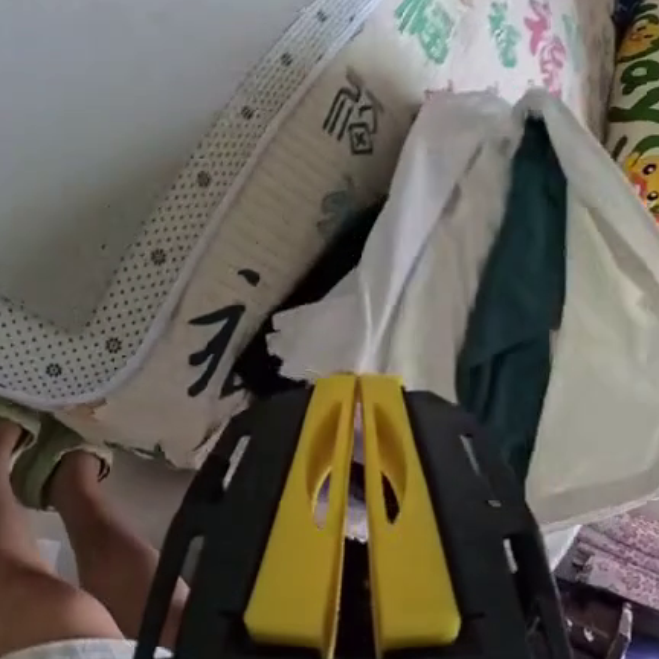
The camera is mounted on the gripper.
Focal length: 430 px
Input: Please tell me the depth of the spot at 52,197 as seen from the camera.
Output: That's 229 millimeters.
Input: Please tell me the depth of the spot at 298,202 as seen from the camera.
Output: That's 366 millimeters.
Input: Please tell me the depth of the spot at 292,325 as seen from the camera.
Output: That's 330 millimeters.
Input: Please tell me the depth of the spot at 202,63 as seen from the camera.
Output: That's 276 millimeters.
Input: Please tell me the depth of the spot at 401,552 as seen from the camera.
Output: That's 69 millimeters.
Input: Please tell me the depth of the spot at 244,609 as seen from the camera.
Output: That's 60 millimeters.
